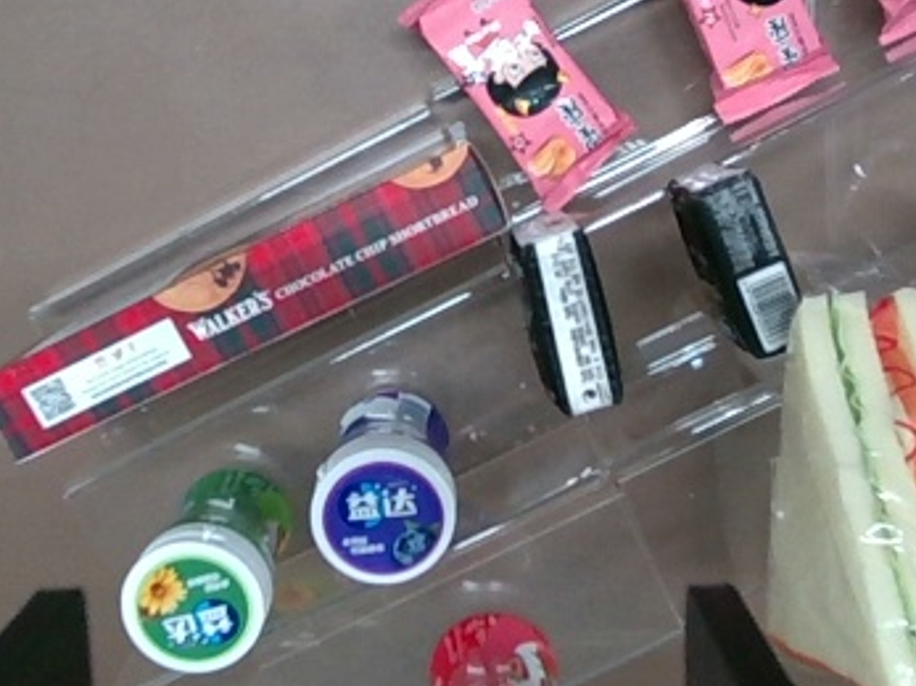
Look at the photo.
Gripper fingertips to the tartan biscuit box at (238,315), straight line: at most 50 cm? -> yes
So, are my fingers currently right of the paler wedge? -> no
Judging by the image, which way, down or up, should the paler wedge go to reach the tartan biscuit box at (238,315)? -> up
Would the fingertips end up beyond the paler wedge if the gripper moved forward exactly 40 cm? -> yes
